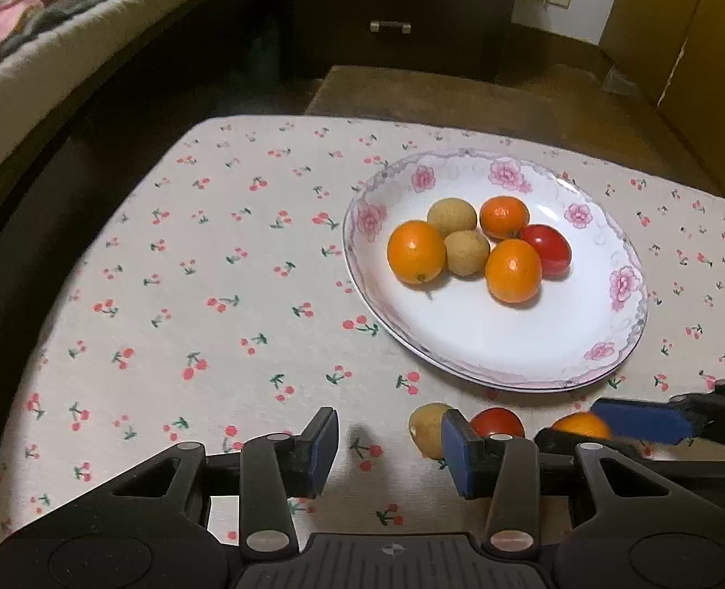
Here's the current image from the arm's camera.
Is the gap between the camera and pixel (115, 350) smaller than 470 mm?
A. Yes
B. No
A
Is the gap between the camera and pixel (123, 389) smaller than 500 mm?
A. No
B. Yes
B
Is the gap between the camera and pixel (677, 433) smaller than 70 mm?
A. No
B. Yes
A
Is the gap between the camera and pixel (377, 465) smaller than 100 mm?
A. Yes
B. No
B
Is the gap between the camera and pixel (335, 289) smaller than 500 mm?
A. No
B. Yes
B
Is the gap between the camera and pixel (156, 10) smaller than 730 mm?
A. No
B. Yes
B
